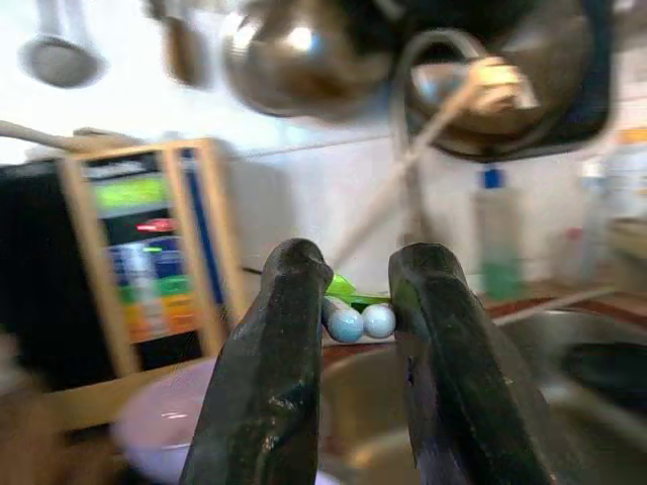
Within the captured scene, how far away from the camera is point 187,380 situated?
1.300 feet

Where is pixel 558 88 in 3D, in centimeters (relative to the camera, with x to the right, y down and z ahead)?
(32.5, -21.4, 56.0)

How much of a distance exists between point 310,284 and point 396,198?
22.21 inches

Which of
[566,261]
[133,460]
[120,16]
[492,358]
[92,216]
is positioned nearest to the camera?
[492,358]

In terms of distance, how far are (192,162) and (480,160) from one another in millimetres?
446

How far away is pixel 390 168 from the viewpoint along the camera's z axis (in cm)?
62.0

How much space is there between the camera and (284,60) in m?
0.479

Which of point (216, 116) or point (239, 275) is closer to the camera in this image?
point (239, 275)

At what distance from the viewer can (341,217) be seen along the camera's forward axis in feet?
2.013

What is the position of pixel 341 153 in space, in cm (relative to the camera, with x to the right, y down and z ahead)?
(2.3, -13.2, 60.4)

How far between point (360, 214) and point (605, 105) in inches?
17.02

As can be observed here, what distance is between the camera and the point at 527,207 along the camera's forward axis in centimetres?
68.3

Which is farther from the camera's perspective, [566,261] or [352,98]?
[566,261]

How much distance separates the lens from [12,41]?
0.499 meters

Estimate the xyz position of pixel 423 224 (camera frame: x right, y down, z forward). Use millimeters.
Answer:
(153, -26, 638)

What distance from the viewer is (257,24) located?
0.487m

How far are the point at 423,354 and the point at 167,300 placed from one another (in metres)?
0.387

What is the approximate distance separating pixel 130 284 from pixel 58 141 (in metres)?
0.148

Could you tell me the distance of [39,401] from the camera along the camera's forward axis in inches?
13.14

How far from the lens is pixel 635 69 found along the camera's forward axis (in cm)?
68.6

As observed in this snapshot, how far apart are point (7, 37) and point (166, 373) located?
45.5 cm

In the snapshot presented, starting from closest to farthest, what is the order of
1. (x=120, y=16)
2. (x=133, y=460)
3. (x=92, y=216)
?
(x=133, y=460) → (x=92, y=216) → (x=120, y=16)
